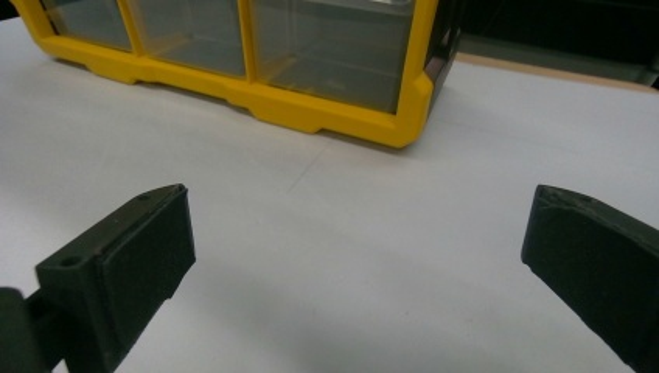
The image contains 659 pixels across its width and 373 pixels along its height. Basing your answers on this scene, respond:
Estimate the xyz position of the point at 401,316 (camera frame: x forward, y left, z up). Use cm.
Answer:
(14.9, -3.2, -5.7)

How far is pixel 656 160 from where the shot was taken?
0.24m

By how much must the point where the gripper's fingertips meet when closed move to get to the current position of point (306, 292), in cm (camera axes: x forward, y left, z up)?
(4.4, 1.9, -4.3)

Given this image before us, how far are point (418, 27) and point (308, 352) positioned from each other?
0.17 metres

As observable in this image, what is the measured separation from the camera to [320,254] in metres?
0.17

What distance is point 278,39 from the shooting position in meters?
0.23

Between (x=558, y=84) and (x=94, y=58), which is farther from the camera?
(x=558, y=84)

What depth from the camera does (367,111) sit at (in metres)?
0.24

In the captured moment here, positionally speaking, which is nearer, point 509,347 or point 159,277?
point 159,277

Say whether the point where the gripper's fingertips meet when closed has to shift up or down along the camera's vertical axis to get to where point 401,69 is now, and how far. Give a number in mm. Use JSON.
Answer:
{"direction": "up", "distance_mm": 80}

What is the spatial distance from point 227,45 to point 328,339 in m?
0.22

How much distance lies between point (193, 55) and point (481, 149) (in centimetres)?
23.8

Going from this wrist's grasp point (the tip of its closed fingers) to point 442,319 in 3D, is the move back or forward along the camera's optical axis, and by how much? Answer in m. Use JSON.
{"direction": "forward", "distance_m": 0.036}

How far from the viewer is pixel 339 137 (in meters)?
0.25

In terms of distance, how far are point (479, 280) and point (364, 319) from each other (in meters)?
0.06

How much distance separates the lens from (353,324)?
0.477 feet

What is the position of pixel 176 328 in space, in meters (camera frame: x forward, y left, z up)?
(0.141, 0.064, -0.060)

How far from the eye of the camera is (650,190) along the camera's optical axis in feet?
0.72

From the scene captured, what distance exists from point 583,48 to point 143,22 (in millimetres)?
1337

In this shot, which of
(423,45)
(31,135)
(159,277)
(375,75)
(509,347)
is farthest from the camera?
(31,135)

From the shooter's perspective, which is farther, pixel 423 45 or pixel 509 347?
pixel 423 45

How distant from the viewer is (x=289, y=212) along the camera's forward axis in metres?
0.20

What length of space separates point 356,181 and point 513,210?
9.6cm

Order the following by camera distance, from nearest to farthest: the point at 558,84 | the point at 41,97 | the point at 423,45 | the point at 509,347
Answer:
the point at 509,347, the point at 423,45, the point at 41,97, the point at 558,84

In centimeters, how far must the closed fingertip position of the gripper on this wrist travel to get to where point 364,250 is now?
7.0

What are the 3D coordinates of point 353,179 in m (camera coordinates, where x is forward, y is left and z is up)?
(0.219, -0.016, 0.004)

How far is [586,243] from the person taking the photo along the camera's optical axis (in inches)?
2.88
